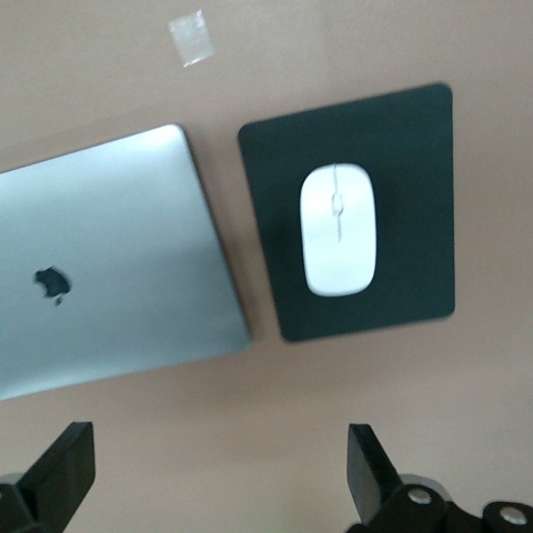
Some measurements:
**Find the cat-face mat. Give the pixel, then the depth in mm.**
I'd need a view that shows the cat-face mat, and this one doesn't.

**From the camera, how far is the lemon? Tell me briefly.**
I don't see any lemon in this image.

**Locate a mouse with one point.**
(337, 229)

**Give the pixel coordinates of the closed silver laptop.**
(68, 268)

